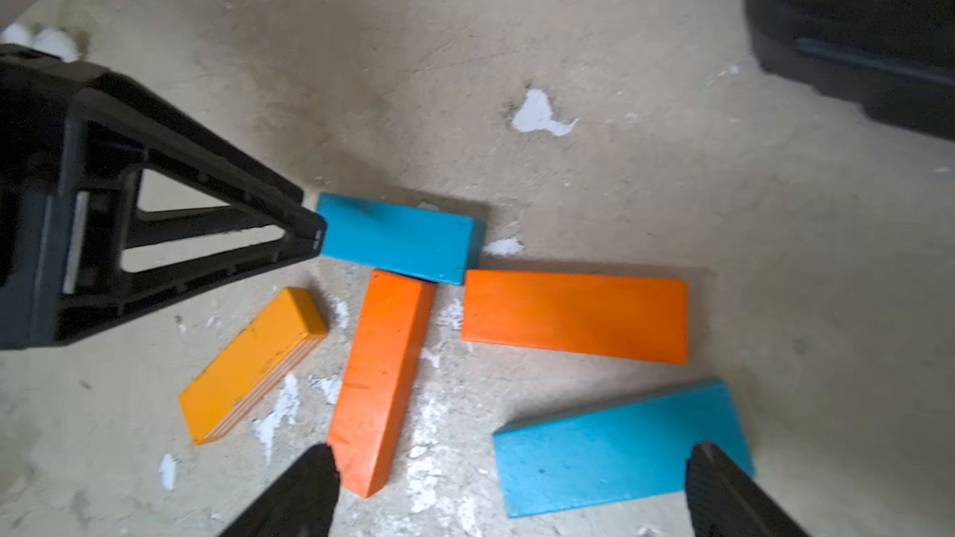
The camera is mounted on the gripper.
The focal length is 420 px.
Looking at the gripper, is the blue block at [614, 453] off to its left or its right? right
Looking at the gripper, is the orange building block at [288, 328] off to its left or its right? left
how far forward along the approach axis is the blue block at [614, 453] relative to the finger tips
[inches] 1.7 in
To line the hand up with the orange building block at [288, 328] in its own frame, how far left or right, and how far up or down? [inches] left 4.4 in and down 1.9 in
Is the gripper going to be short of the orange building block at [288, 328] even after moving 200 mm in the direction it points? no
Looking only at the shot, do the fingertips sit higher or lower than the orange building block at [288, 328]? lower
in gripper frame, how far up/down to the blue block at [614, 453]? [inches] down 2.0 in
